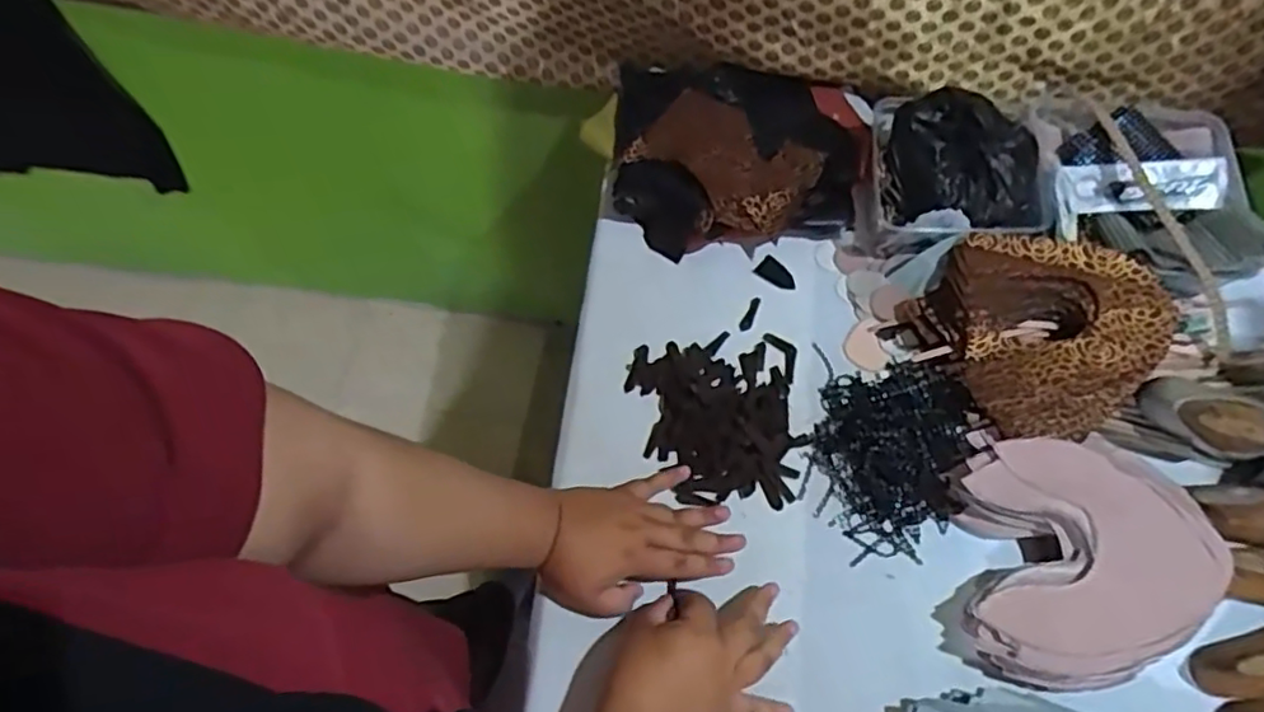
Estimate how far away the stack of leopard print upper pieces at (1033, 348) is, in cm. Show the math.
Edge pixels: (956, 243), (1127, 401)
Physical span ≈ 21.2 cm
Span in the image = √((1127 − 956)² + (401 − 243)²) = 233 px
Focal length ≈ 720 px
Depth = focal length × physical span / span in the image = 720 × 21.2 / 233 = 65.5 cm
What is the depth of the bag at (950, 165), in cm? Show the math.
Edge pixels: (880, 154), (1039, 154)
Physical span ≈ 15.6 cm
Span in the image = 1039 − 880 = 159 px
Depth = focal length × physical span / span in the image = 720 × 15.6 / 159 = 70.6 cm
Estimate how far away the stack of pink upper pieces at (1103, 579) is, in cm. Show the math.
Edge pixels: (934, 611), (1214, 611)
Physical span ≈ 22.8 cm
Span in the image = 1214 − 934 = 280 px
Depth = focal length × physical span / span in the image = 720 × 22.8 / 280 = 58.6 cm
